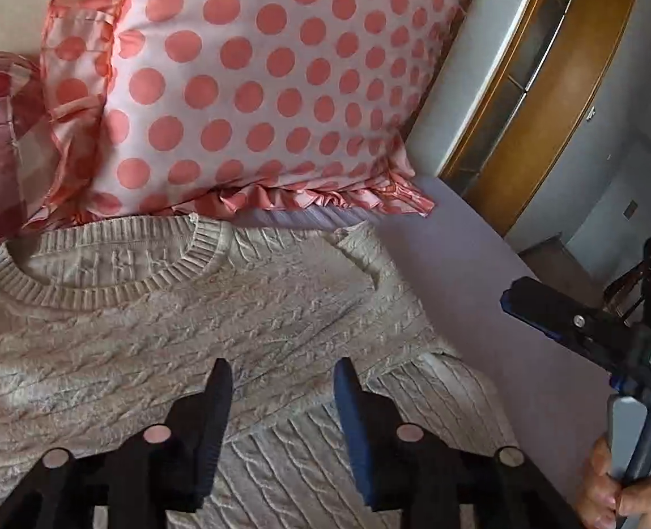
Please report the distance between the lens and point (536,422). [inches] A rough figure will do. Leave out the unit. 12
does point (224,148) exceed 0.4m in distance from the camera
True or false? False
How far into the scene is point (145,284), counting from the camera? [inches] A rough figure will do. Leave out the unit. 9
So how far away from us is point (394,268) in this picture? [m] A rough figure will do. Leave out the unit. 0.34
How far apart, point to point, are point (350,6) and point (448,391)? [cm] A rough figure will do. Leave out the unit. 36
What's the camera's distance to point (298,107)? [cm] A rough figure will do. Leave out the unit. 31
